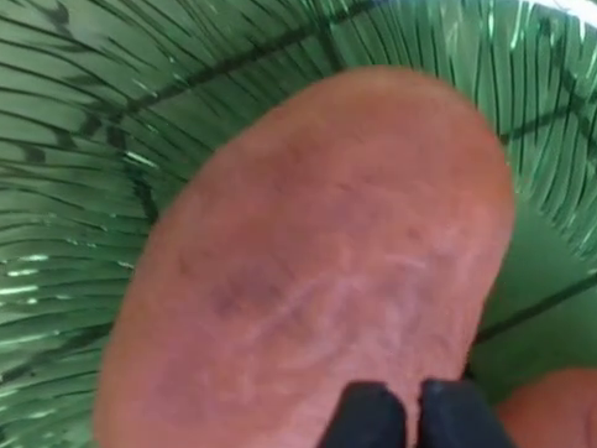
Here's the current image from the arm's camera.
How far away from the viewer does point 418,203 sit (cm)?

Depth: 18.0 cm.

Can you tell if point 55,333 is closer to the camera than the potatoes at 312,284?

No.

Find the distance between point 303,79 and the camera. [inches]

Point 303,79 sits about 8.9 in away.

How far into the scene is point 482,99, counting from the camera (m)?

Roughly 0.234 m.

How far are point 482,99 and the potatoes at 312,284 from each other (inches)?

Best guess: 3.1 in.

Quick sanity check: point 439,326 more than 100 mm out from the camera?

Yes.

